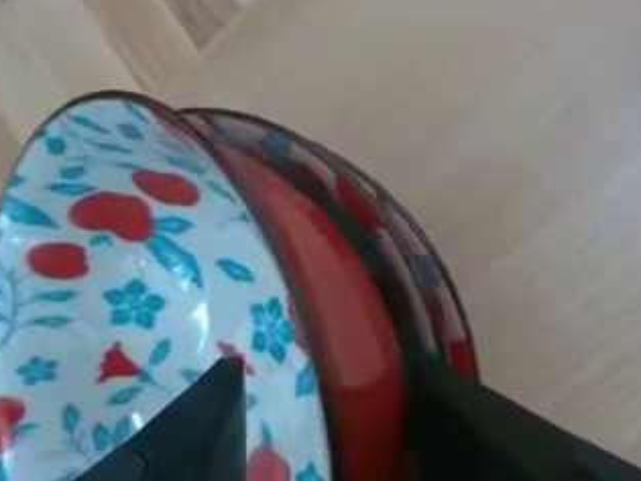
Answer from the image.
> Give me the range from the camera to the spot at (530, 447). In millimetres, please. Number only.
74
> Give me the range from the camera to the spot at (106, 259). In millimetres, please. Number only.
150
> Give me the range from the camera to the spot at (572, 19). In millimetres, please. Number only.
179
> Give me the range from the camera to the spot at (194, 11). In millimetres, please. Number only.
377
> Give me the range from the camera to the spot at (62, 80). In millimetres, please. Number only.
406
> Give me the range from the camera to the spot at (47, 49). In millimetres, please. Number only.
409
